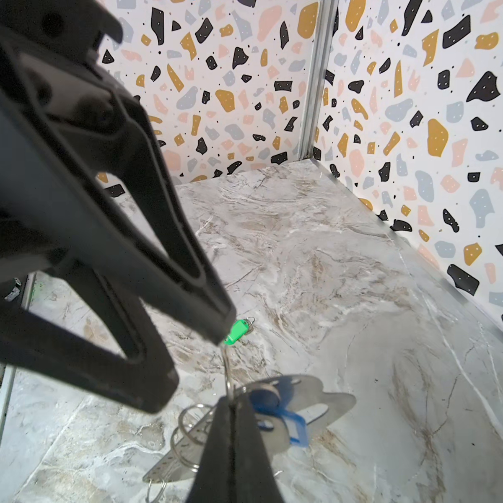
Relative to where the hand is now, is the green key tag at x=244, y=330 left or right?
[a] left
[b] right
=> b
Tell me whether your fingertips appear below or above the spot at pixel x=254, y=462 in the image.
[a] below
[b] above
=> b
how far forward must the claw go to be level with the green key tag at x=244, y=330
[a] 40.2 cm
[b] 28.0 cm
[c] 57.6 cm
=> b
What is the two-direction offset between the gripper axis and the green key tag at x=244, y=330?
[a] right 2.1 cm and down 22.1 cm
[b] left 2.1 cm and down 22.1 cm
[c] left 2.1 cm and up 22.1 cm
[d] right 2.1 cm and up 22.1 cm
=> a
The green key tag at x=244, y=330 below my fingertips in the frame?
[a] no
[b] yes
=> a
